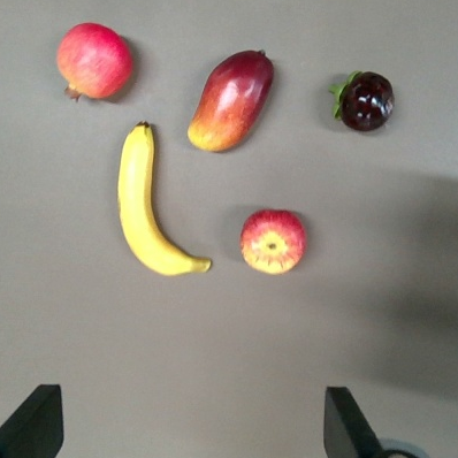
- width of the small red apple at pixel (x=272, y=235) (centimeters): 7.0
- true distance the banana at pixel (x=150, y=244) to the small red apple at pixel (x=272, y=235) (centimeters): 14.8
